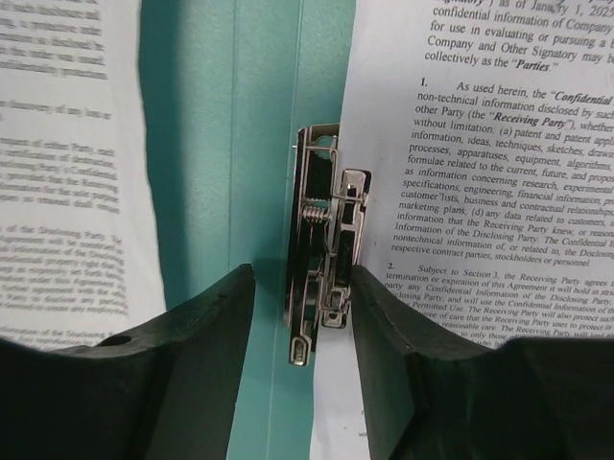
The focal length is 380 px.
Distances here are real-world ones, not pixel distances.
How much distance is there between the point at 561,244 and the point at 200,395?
5.72 inches

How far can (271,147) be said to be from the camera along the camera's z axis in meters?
0.14

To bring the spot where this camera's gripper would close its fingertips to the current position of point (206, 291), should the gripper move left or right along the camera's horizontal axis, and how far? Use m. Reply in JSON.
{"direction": "left", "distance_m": 0.027}

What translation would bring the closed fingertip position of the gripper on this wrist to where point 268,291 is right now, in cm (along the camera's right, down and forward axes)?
(-1.4, 0.8, 0.7)

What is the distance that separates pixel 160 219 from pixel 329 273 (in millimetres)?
68

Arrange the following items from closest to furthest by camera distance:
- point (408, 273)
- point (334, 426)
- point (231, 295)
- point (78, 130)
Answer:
1. point (231, 295)
2. point (78, 130)
3. point (408, 273)
4. point (334, 426)

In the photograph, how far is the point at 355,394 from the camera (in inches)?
6.97

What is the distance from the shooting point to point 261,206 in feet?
0.47

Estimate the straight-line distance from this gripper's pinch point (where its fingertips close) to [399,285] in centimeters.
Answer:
4.1

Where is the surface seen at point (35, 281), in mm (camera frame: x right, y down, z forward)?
(-115, 22, 153)

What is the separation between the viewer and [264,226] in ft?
0.48

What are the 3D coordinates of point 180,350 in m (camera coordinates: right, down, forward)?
(-0.025, 0.023, 0.071)

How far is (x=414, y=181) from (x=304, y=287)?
0.193 feet

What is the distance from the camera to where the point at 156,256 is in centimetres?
14.9

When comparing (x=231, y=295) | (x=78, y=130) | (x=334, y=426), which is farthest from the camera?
(x=334, y=426)

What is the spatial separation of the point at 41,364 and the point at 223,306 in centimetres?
6.2

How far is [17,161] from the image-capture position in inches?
5.33

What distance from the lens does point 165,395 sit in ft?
0.21

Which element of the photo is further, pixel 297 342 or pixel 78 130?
pixel 297 342

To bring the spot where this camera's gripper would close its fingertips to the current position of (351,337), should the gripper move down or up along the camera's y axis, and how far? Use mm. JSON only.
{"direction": "down", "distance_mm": 30}

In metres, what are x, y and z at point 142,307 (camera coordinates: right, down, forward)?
(-0.073, 0.033, 0.158)

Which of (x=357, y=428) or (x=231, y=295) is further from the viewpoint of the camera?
(x=357, y=428)

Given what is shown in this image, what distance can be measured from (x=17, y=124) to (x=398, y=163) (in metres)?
0.14

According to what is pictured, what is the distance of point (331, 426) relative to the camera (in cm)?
18.4

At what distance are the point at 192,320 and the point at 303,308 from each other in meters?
0.07

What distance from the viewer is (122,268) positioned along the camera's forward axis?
151 mm

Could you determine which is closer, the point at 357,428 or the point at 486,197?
the point at 486,197
